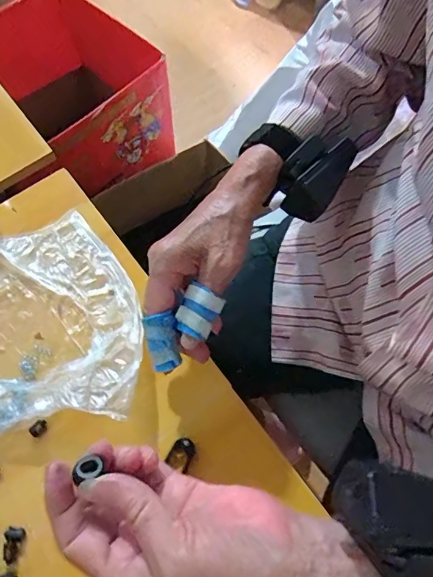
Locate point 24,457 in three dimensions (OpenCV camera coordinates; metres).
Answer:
(-0.158, 0.138, 0.341)

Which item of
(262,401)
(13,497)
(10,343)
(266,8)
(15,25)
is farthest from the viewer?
(266,8)

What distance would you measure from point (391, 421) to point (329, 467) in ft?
0.326

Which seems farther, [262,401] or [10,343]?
[262,401]

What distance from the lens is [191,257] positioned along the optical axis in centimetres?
30.3

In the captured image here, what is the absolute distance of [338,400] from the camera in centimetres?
48.0

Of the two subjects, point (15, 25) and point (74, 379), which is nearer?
point (74, 379)

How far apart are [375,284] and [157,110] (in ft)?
2.147

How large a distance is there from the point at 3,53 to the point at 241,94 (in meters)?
0.624

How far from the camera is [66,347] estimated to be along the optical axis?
14.95 inches

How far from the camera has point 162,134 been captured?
0.896 m

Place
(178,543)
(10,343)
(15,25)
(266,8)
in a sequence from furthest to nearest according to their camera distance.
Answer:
(266,8), (15,25), (10,343), (178,543)

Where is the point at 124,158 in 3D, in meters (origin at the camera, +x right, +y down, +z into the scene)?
(-0.186, -0.256, 0.844)

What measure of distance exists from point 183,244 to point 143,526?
0.172m

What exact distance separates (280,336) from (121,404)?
0.179 meters

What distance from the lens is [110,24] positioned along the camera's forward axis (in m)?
1.012

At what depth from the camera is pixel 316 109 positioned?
0.337 m

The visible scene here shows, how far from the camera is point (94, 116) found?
0.704 metres

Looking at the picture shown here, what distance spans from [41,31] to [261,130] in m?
0.824

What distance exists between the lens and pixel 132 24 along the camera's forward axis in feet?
5.074

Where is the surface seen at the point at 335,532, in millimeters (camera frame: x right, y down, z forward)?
(58, 124, 232)

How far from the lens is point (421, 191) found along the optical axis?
25.3cm

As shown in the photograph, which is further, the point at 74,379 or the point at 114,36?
the point at 114,36
